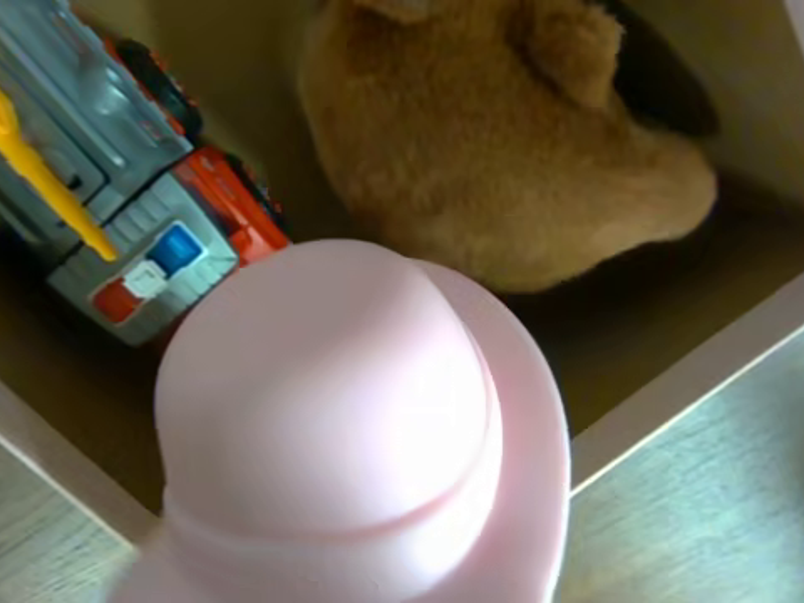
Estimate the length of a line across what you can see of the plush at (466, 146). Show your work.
True span: about 9.9 cm
Edges: (317, 146), (694, 146)
Span in pixels = 694 - 317 = 377 px
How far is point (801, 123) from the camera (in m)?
0.127
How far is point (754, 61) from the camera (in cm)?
12.7
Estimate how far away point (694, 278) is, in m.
0.158
